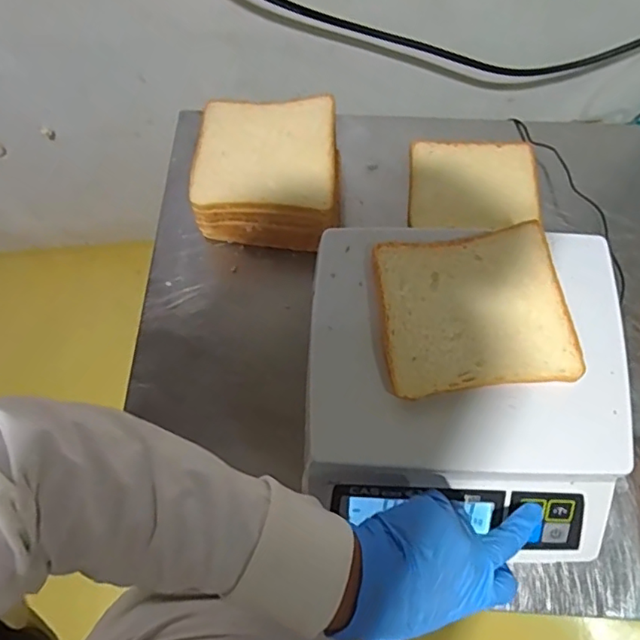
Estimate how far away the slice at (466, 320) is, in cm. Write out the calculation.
Opposite edges: (381, 347), (572, 317)
True size ≈ 14.5 cm
Size in pixels = √((572 - 381)² + (347 - 317)²) = 193 px
Focal length ≈ 550 px
Depth = focal length · true size / size in pixels = 550 · 14.5 / 193 = 41.3 cm
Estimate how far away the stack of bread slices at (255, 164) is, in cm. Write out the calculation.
Opposite edges: (301, 98), (300, 251)
True size ≈ 15.7 cm
Size in pixels = √((301 - 300)² + (251 - 98)²) = 153 px
Depth = focal length · true size / size in pixels = 550 · 15.7 / 153 = 56.4 cm
